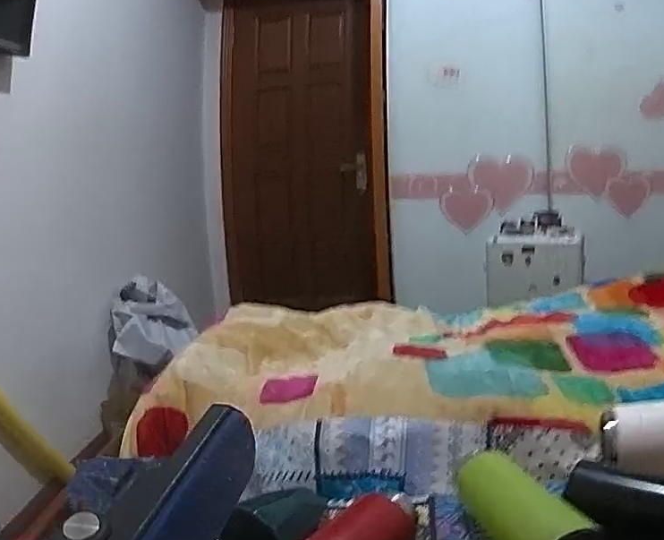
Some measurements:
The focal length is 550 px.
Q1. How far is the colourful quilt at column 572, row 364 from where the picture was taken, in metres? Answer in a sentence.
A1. From the lens, the colourful quilt at column 572, row 364 is about 0.86 m away.

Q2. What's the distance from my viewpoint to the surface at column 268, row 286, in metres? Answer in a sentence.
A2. The surface at column 268, row 286 appears at a camera distance of 3.05 m.

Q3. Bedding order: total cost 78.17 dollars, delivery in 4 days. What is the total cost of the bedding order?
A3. The total cost of the bedding order is 78.17 dollars.

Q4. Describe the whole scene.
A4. A bed with a bright patchwork-style cover fills the middle of the view, with several objects, including a green one and a red one, close to the camera. Behind it are a closed brown door and pale panels decorated with pink hearts. A small white cabinet with things on top stands in front of the panels, and a light-coloured bundle sits by the wall on the left.

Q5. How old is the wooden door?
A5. Can't tell from the photo

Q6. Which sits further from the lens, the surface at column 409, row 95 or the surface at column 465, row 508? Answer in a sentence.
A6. In this photo, of the surface at column 465, row 508 and the surface at column 409, row 95, the more distant one is the surface at column 409, row 95.

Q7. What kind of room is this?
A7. A bedroom

